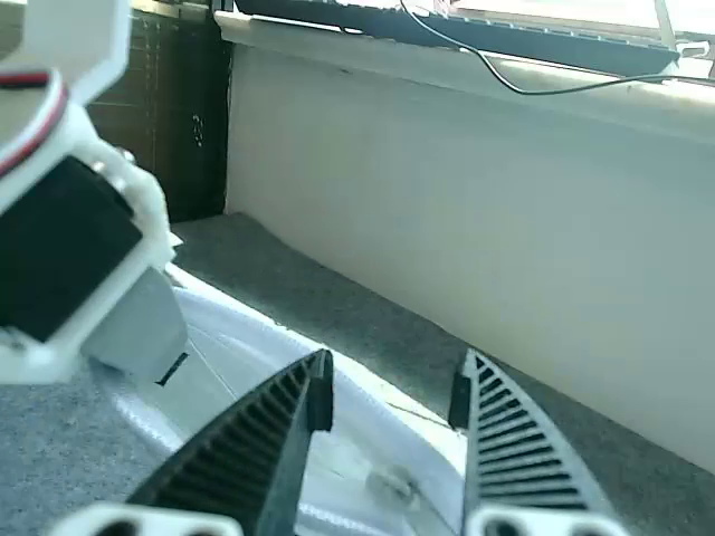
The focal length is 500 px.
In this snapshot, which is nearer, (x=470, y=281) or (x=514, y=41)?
(x=514, y=41)

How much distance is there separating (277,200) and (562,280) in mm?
390

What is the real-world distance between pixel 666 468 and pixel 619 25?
638mm

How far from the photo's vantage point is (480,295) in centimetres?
49.9

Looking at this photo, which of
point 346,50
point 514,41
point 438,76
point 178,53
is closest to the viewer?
point 514,41

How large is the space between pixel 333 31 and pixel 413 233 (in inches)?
8.50

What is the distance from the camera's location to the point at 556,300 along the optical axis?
1.469 ft

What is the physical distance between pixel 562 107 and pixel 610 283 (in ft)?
0.48

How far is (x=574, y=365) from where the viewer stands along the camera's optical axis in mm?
452

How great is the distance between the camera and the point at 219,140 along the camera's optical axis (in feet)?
2.33

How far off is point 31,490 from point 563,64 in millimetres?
452

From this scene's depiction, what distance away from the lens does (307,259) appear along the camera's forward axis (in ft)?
2.13

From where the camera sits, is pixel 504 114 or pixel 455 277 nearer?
pixel 504 114

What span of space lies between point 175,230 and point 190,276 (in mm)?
134

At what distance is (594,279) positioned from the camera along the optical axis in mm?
420

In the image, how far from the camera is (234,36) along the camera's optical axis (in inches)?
23.81

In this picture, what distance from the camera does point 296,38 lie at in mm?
531

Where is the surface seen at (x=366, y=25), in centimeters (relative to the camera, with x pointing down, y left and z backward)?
(-22.3, 0.3, -46.2)

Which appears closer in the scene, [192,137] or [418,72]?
[418,72]

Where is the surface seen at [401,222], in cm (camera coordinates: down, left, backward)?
(-5.0, -3.4, -54.3)

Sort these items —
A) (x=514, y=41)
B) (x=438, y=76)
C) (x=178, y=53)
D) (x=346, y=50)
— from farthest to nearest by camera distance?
(x=178, y=53) → (x=346, y=50) → (x=438, y=76) → (x=514, y=41)

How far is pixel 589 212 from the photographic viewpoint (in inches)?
16.10

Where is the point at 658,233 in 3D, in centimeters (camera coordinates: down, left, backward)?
(-2.6, -21.6, -37.9)
